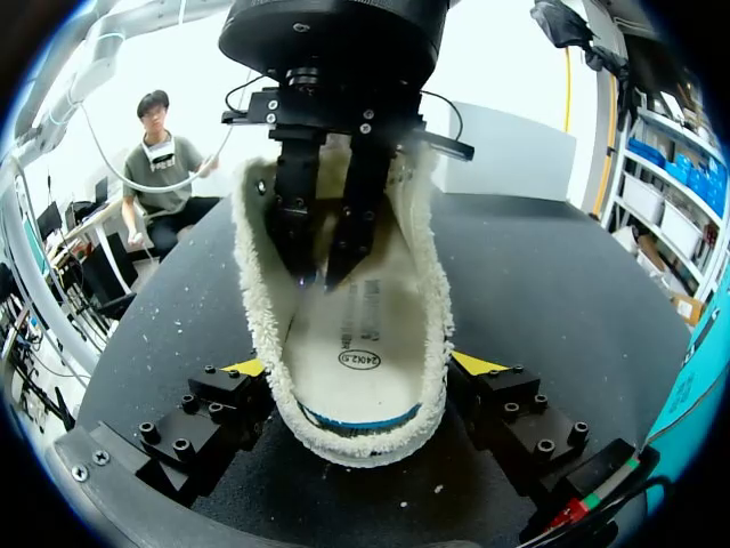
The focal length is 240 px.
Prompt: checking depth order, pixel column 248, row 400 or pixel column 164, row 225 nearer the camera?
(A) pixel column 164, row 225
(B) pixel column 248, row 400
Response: (B) pixel column 248, row 400

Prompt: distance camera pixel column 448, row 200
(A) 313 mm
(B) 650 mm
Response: (A) 313 mm

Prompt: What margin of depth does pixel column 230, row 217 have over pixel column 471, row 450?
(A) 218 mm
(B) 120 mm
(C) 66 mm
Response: (A) 218 mm

